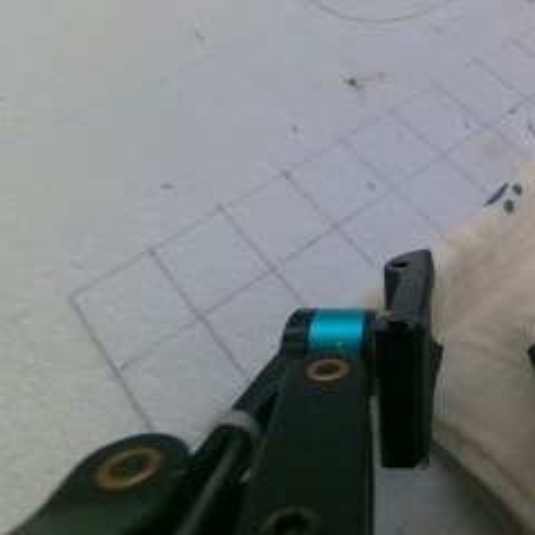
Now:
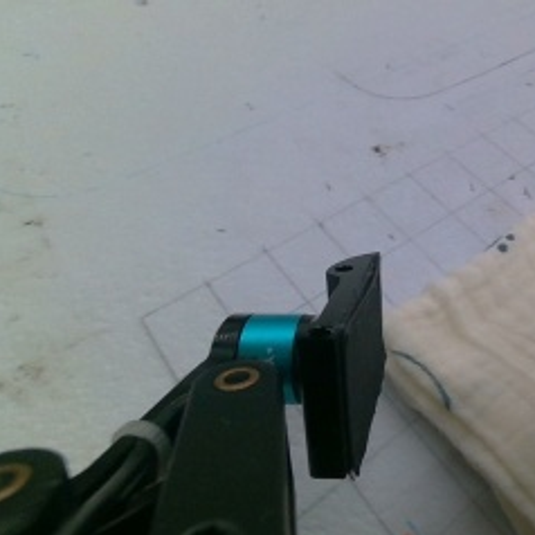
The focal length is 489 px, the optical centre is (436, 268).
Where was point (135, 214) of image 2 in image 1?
[63, 170]
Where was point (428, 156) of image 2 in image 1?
[413, 88]
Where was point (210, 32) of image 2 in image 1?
out of view
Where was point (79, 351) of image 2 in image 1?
out of view
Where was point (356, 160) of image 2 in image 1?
[328, 96]
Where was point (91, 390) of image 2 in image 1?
[7, 387]
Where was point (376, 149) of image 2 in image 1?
[351, 82]
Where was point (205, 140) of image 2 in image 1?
[147, 78]
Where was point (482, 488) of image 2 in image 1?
[486, 488]
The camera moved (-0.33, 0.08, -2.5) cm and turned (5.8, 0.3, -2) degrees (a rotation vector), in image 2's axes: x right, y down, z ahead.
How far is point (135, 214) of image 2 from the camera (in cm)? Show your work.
Match in image 1: (63, 170)
Lens distortion: small
Without the rotation = (63, 170) rotated by (-5.8, -0.3, 2) degrees = (68, 208)
Shift in x = 68 - 135 = -67 px
Pixels from centre = 68 - 436 = -368 px
Depth = (focal length · move right - pixels from centre · move ahead) / shift = (489 · (-0.33) - (-368) · (-2.5)) / (-67) = (-161.37 - 920) / (-67) = -1081.37 / (-67) = 16.1 cm
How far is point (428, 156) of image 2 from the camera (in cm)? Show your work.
Match in image 1: (413, 88)
Lens distortion: small
Without the rotation = (413, 88) rotated by (-5.8, -0.3, 2) degrees = (416, 142)
Shift in y = 142 - 156 = -14 px
Pixels from centre = 142 - 268 = -126 px
Depth = (focal length · move down - pixels from centre · move ahead) / shift = (489 · 0.08 - (-126) · (-2.5)) / (-14) = (39.12 - 315) / (-14) = -275.88 / (-14) = 19.7 cm
